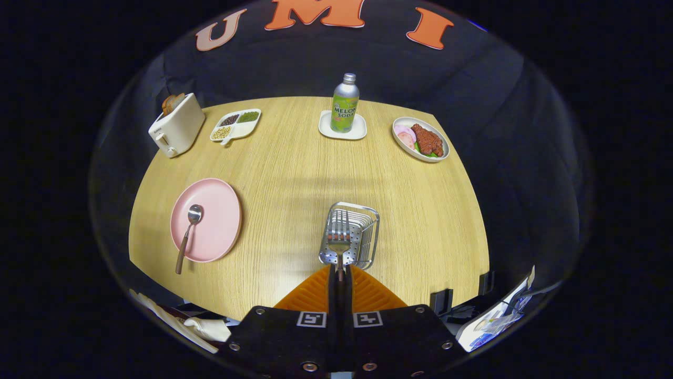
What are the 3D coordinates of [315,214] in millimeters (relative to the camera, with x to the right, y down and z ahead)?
(-49, 41, 339)

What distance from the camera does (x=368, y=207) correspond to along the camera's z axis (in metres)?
0.326

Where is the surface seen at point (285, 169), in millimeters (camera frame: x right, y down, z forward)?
(-126, -72, 379)

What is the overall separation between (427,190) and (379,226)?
0.178 m

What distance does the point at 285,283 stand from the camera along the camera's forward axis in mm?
268

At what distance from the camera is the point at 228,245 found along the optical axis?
0.891 feet

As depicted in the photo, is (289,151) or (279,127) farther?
(279,127)

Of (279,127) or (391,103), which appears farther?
(391,103)

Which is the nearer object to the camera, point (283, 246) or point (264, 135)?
point (283, 246)

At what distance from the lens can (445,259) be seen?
32.2 centimetres

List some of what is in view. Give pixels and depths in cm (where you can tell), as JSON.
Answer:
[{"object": "pink plate", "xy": [213, 221], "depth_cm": 29.2}, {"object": "wire cutlery holder", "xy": [356, 235]}, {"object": "spoon", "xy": [188, 233]}]

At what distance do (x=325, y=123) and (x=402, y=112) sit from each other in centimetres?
32.8

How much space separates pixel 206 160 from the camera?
0.363 m

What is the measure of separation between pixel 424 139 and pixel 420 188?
191mm

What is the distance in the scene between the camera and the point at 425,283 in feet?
0.958

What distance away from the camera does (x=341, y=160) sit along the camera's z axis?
0.409 metres

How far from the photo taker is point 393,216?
0.359 meters

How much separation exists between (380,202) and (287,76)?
63.3 cm
